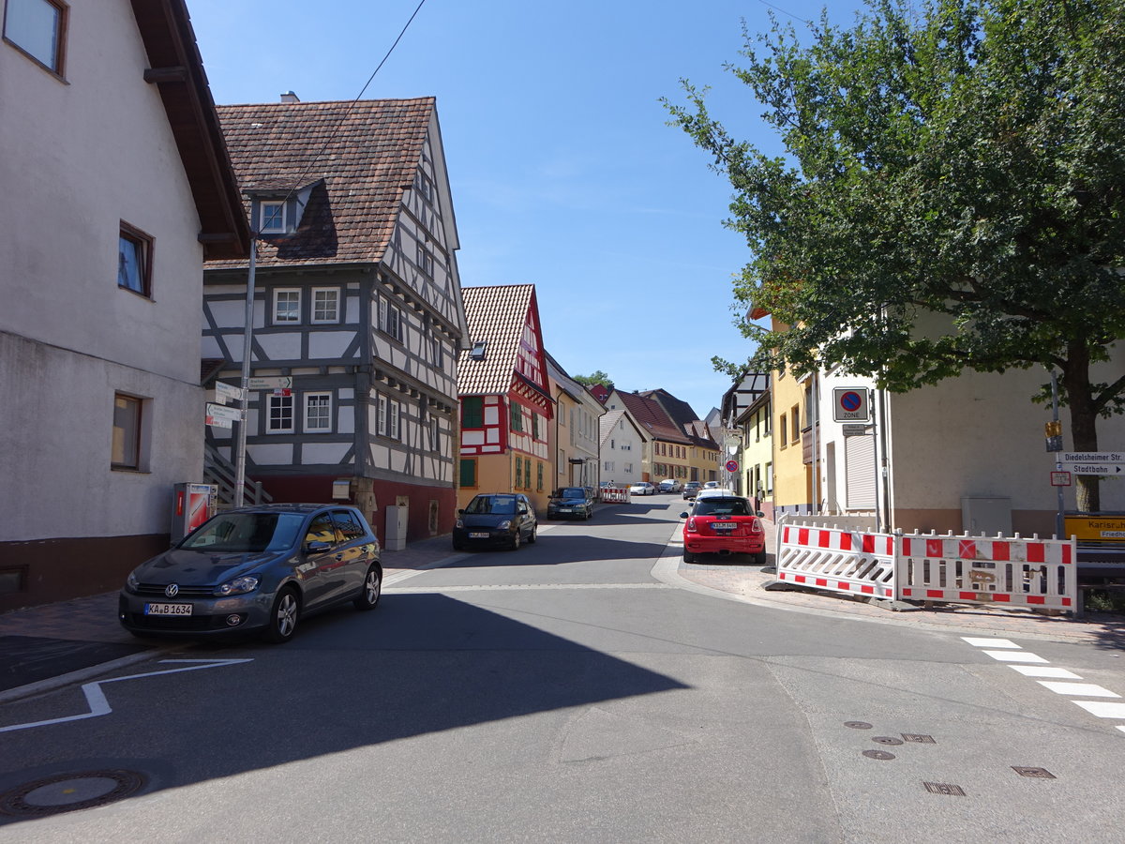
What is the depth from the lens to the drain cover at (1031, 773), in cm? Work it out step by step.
Opposite edges: (1013, 771), (1053, 774)
Physical size across the view ≈ 22.9 cm
Size in pixels = √((1053 − 1013)² + (774 − 771)²) = 40 px
Focal length ≈ 920 px
Distance = focal length × physical size / size in pixels = 920 × 22.9 / 40 = 526.7 cm
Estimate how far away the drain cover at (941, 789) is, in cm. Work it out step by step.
Opposite edges: (924, 787), (964, 791)
Physical size across the view ≈ 21.7 cm
Size in pixels = √((964 − 924)² + (791 − 787)²) = 40 px
Distance = focal length × physical size / size in pixels = 920 × 21.7 / 40 = 499.1 cm
